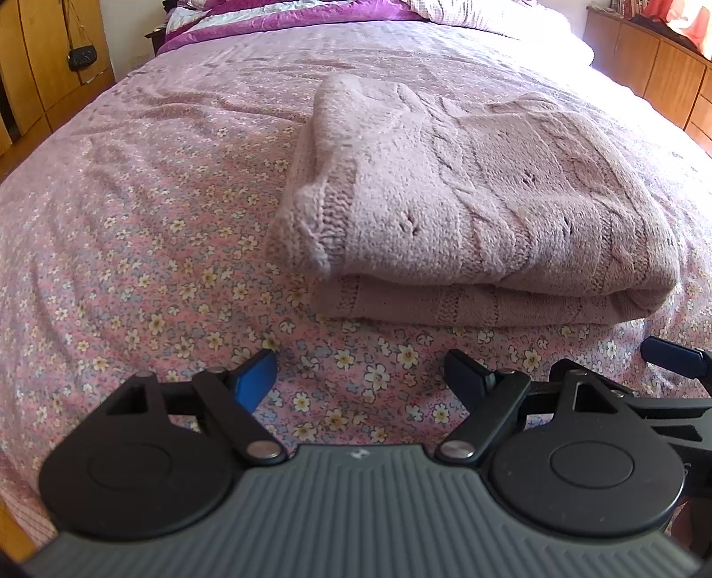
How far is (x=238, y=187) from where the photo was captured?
0.207 meters

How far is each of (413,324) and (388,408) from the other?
0.132ft

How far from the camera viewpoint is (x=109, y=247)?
179 millimetres

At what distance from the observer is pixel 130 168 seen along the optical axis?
0.243 metres

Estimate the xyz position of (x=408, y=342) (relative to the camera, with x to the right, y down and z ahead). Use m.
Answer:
(0.022, 0.032, 0.148)

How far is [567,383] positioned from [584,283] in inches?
2.42

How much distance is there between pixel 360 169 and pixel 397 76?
14.46 inches

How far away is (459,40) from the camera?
2.381 feet

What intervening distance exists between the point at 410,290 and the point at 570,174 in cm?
10.4

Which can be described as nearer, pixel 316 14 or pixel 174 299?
pixel 174 299

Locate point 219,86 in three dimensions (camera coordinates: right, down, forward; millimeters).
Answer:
(-213, -281, 409)

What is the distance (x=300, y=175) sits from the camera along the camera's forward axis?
0.443 feet

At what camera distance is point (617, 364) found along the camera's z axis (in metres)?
0.148

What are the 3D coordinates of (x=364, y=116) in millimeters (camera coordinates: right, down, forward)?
(2, -78, 153)

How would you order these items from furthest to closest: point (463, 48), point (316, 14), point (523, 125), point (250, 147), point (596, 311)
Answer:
point (316, 14), point (463, 48), point (250, 147), point (523, 125), point (596, 311)

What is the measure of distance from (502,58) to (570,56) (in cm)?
85.0

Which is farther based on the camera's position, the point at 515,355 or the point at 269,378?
the point at 515,355

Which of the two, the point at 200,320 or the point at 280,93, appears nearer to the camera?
the point at 200,320

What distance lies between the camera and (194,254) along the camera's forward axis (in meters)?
0.173

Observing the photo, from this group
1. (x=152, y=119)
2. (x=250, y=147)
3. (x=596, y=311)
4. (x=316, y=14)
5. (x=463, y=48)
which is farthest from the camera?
(x=316, y=14)

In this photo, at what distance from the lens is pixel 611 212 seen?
4.52 inches

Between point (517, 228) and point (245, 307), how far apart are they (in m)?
0.126

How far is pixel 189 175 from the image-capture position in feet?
0.737
